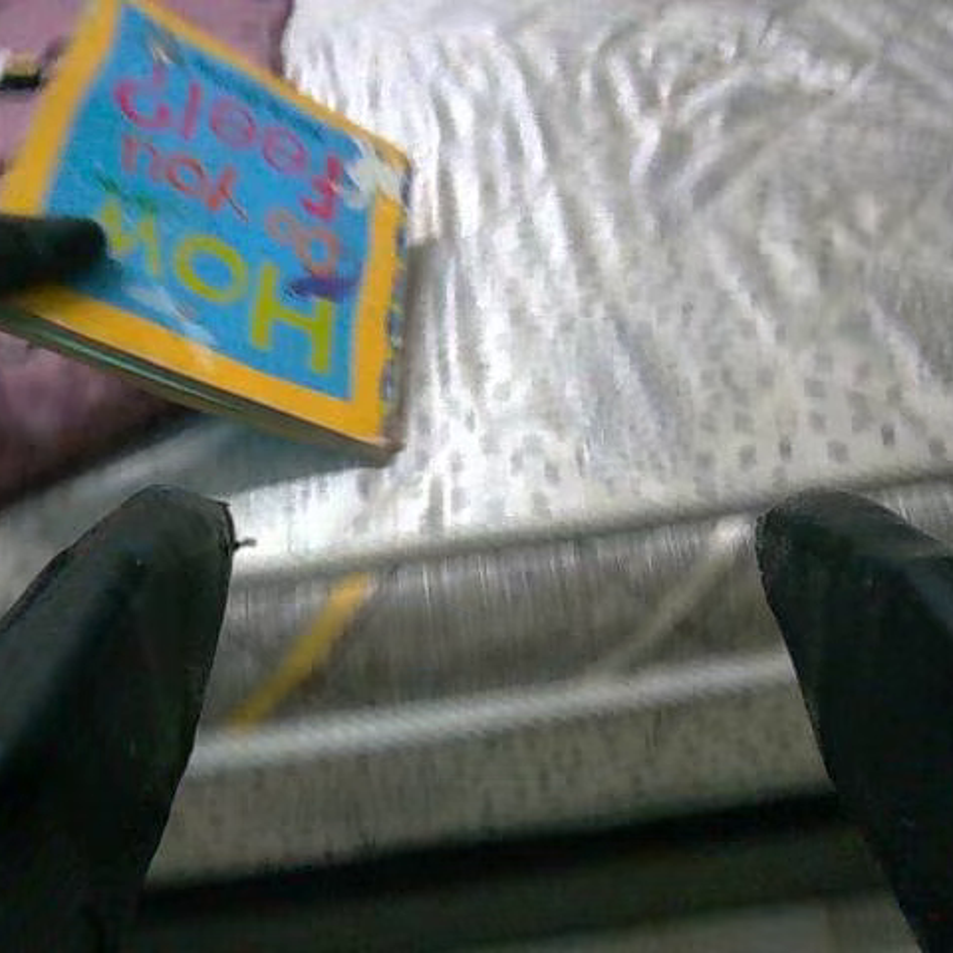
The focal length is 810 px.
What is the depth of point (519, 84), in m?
0.602
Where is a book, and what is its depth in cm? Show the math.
Position in the image: (247, 292)
Edge pixels: (25, 144), (403, 300)
Size in pixels = √((403 − 25)² + (300 − 144)²) = 409 px
Physical size ≈ 16.4 cm
Depth = focal length × physical size / size in pixels = 810 × 16.4 / 409 = 32.5 cm
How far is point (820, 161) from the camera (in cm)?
47.3
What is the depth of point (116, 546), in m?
0.075
